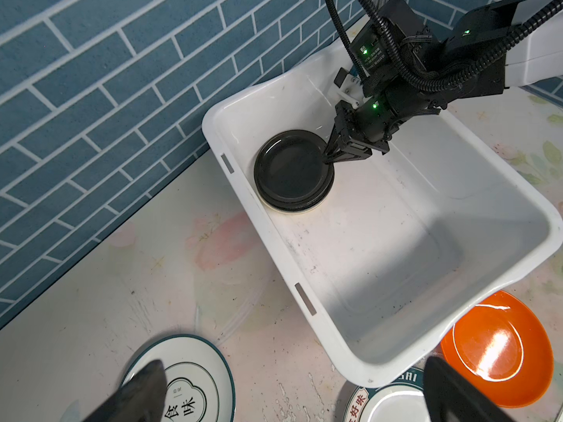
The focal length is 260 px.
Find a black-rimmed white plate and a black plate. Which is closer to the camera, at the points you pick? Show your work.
Black-rimmed white plate: at (189, 388), depth ≈ 39.6 cm
Black plate: at (290, 170), depth ≈ 50.3 cm
Depths: 39.6 < 50.3
Closer: black-rimmed white plate
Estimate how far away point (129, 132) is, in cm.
43.2
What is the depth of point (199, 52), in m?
0.440
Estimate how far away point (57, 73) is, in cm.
32.2
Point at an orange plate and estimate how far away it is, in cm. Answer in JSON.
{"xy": [496, 343], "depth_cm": 39.0}
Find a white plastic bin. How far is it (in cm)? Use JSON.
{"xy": [373, 366], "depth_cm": 26.6}
